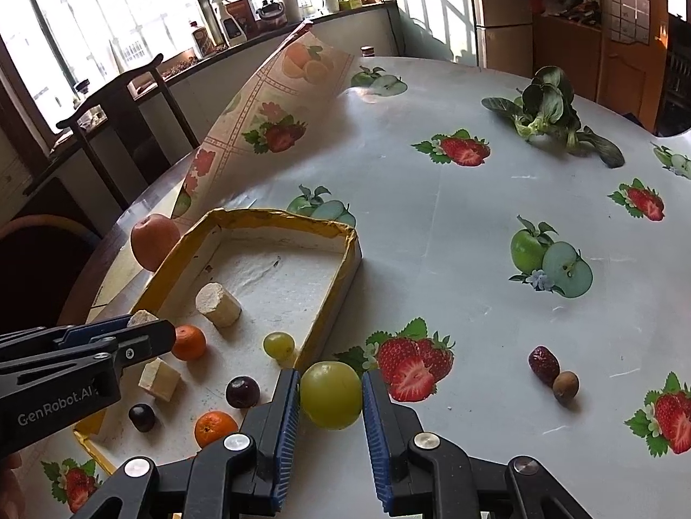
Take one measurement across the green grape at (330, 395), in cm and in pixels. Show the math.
Actual size ≈ 2.5 cm
Edges: (330, 361), (330, 428)
Size in the image = 428 - 361 = 67 px
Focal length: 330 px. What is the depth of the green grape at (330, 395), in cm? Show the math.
Depth = focal length * actual size / size in the image = 330 * 2.5 / 67 = 12.3 cm
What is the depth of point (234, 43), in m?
1.06
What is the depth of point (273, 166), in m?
0.43
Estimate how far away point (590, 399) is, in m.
0.19
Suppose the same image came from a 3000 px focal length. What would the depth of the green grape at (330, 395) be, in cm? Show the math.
Depth = focal length * actual size / size in the image = 3000 * 2.5 / 67 = 111.9 cm
